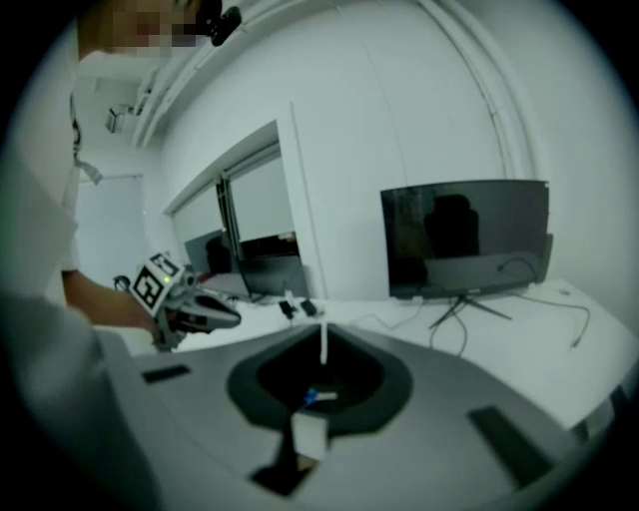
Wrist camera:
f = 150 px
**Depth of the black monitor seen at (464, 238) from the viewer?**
34.9 centimeters

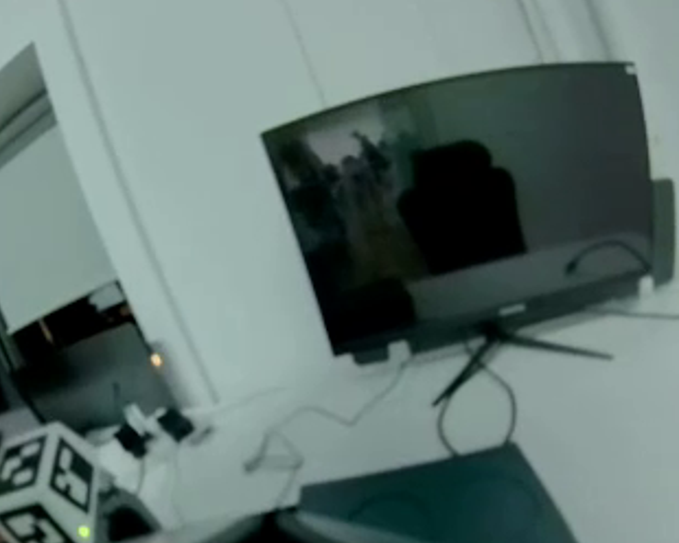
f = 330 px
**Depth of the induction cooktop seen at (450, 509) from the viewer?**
24.7 centimeters

